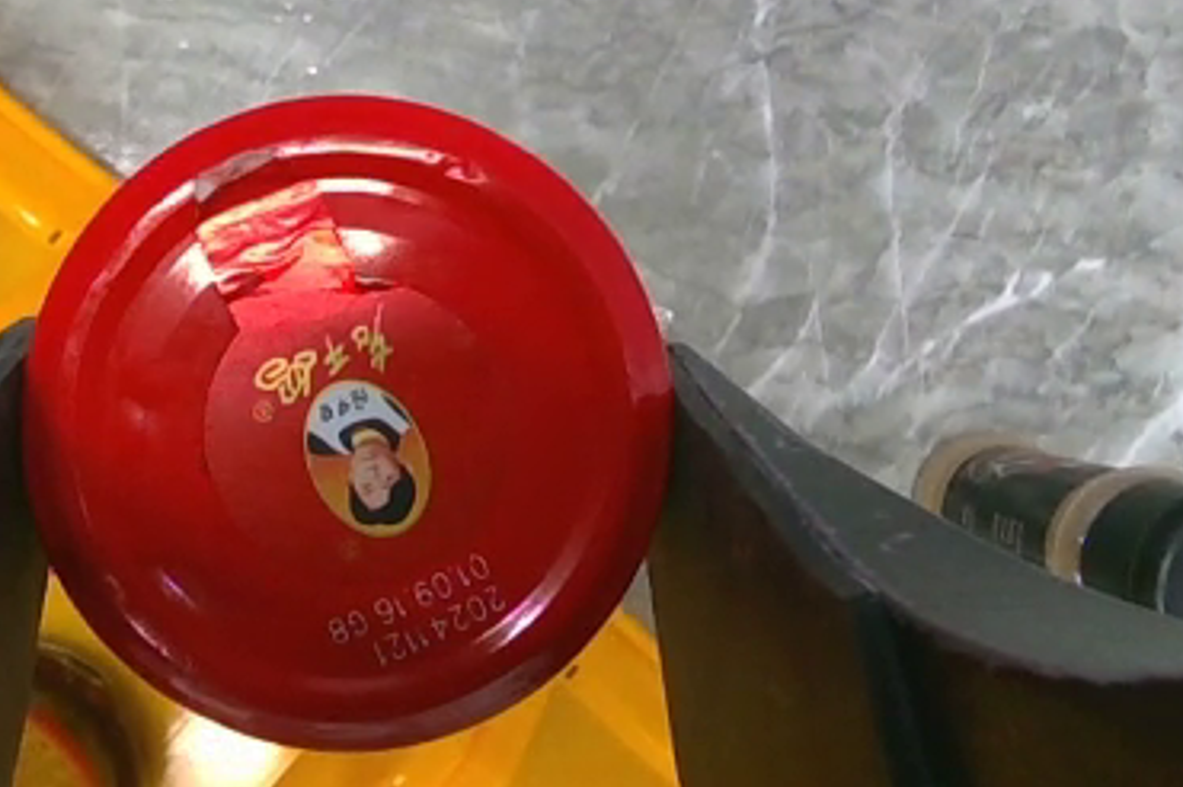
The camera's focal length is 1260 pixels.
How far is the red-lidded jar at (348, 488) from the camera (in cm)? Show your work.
True size ≈ 6.4 cm
Edges: (348, 97), (348, 747)
Size in the image = 747 - 97 = 650 px
Depth = focal length · true size / size in the image = 1260 · 6.4 / 650 = 12.4 cm
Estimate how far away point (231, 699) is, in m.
0.122
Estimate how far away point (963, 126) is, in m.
0.339
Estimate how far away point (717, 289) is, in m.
0.333
